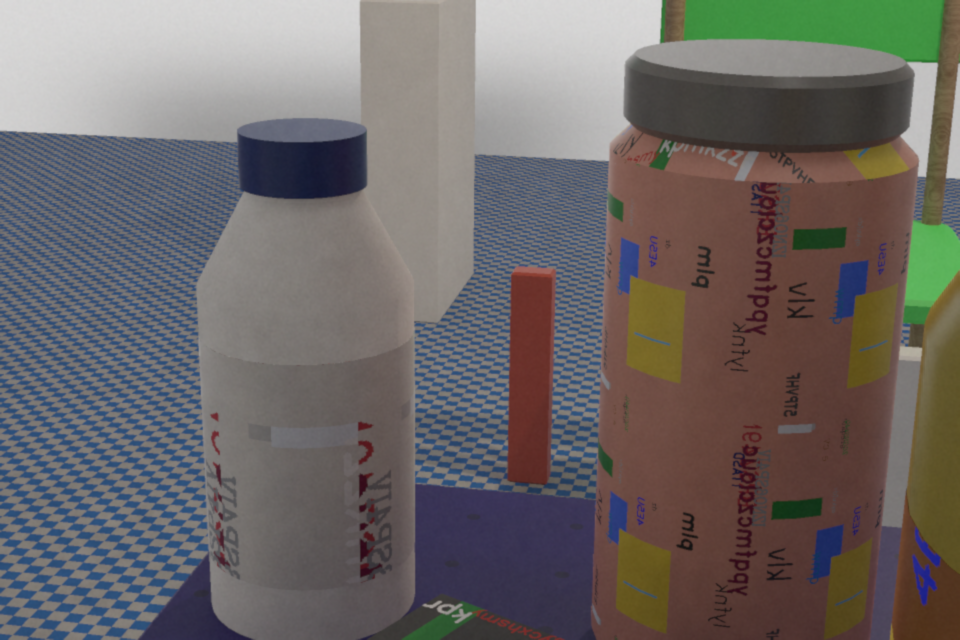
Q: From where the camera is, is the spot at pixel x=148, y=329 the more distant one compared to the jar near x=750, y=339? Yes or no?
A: Yes.
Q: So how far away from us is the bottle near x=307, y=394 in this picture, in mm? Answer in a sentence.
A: From the lens, the bottle near x=307, y=394 is about 340mm away.
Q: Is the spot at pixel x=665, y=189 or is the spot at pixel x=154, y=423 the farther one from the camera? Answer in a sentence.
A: Given the spot at pixel x=665, y=189 and the spot at pixel x=154, y=423, the farther one from the lens is the spot at pixel x=154, y=423.
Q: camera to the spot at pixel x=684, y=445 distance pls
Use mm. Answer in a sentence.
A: The spot at pixel x=684, y=445 has a depth from the camera of 315mm.
